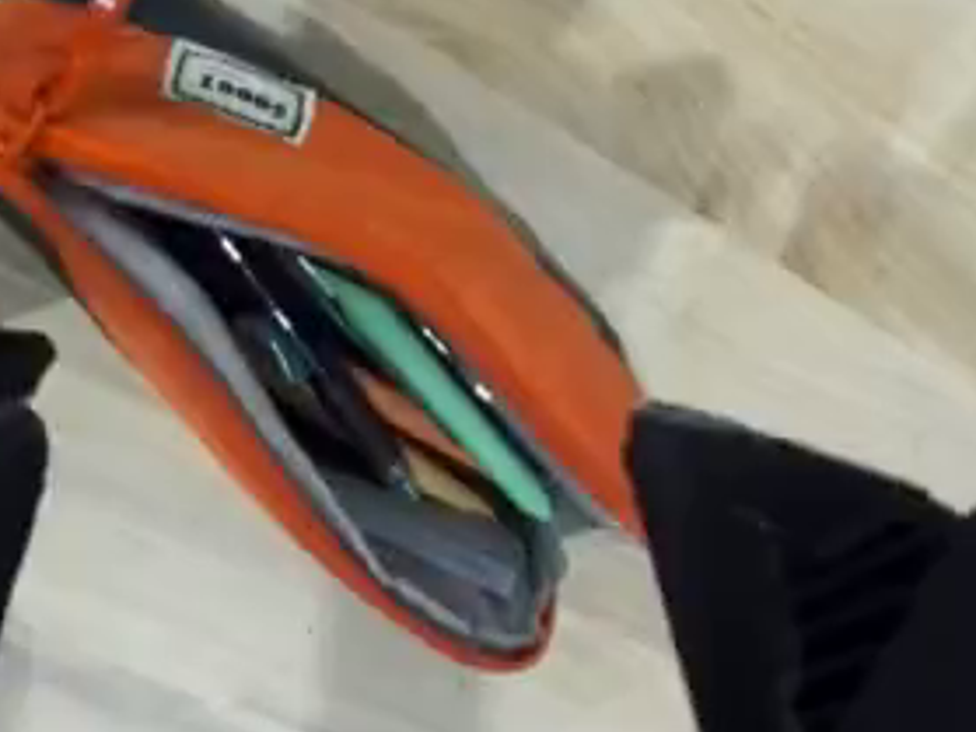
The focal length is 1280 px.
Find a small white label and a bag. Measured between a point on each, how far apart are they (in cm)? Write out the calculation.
Small white label: at (215, 82), depth ≈ 31.0 cm
Bag: at (337, 309), depth ≈ 33.9 cm
Difference across the image ≈ 6.2 cm
Depth difference = 33.9 - 31.0 = 2.9 cm
Straight-line distance = √(difference across the image² + depth difference²) = √(6.2² + 2.9²) = 6.8 cm
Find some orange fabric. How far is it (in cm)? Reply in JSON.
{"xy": [439, 250], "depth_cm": 30.7}
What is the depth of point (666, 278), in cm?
39.1
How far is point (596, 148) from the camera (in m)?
0.37
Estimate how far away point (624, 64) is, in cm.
36.2
